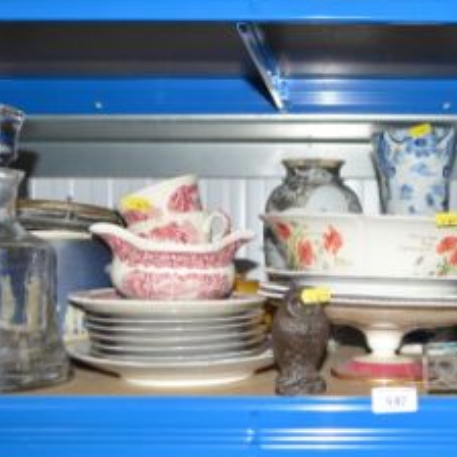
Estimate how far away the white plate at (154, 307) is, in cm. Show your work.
Edges: (69, 302), (261, 308)
Actual span ≈ 21.2 cm
Apparent span = √((261 - 69)² + (308 - 302)²) = 192 px
Focal length ≈ 670 px
Depth = focal length · actual span / apparent span = 670 · 21.2 / 192 = 74.0 cm
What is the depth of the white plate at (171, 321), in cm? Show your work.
Edges: (83, 320), (266, 319)
Actual span ≈ 20.4 cm
Apparent span = √((266 - 83)² + (320 - 319)²) = 183 px
Depth = focal length · actual span / apparent span = 670 · 20.4 / 183 = 74.7 cm
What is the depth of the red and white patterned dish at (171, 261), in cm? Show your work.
Edges: (89, 229), (253, 239)
Actual span ≈ 18.9 cm
Apparent span = √((253 - 89)² + (239 - 229)²) = 164 px
Depth = focal length · actual span / apparent span = 670 · 18.9 / 164 = 77.2 cm
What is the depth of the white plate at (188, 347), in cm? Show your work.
Edges: (88, 348), (269, 348)
Actual span ≈ 20.0 cm
Apparent span = 269 - 88 = 181 px
Depth = focal length · actual span / apparent span = 670 · 20.0 / 181 = 74.0 cm
